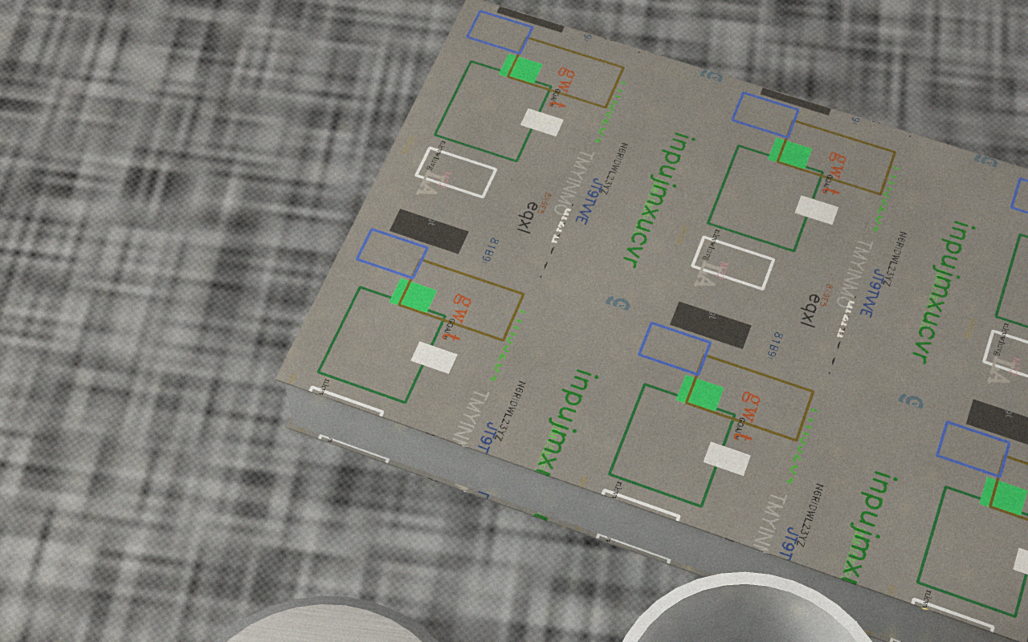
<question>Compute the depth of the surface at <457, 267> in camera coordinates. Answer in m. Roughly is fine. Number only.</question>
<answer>0.57</answer>
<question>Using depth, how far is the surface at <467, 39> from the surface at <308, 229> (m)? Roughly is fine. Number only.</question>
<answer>0.08</answer>
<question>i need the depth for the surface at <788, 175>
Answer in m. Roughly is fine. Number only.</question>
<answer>0.58</answer>
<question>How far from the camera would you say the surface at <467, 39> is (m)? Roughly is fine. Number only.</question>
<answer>0.61</answer>
